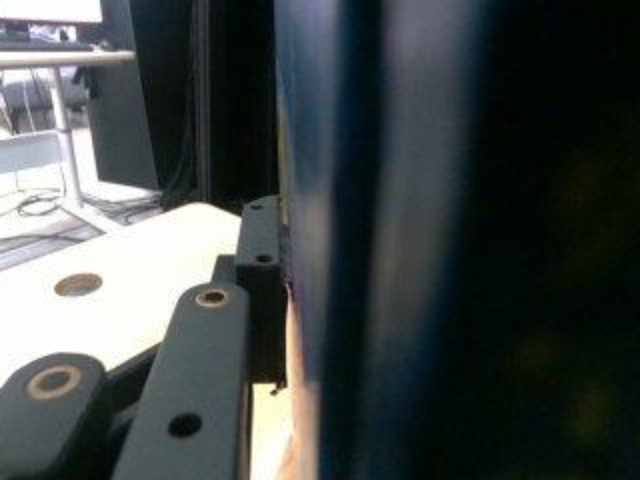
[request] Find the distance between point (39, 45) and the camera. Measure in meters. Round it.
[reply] approximately 1.5 meters
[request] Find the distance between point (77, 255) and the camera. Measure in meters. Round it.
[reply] approximately 0.5 meters
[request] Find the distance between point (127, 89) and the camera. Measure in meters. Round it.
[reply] approximately 1.7 meters
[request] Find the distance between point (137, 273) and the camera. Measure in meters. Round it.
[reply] approximately 0.5 meters
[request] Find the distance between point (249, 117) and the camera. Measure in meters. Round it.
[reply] approximately 1.7 meters
